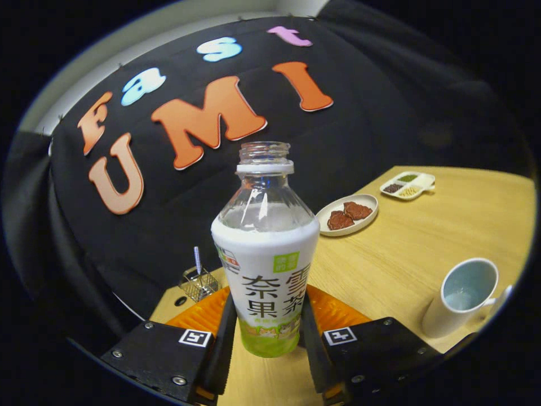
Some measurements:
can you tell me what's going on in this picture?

a gripper is holding a plastic bottle over a wooden table with a mug and a plate of brownish-red food, in front of a black curtain with colourful letters on it.

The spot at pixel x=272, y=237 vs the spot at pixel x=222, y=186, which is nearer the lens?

spot at pixel x=272, y=237

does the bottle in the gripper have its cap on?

no, the cap is off and the bottle is open at the top.

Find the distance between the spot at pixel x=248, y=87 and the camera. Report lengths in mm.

536

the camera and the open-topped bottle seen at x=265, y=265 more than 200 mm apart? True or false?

false

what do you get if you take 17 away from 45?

45 minus 17 is 28.

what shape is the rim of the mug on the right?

the mug's rim is round.

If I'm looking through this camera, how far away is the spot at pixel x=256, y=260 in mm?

81

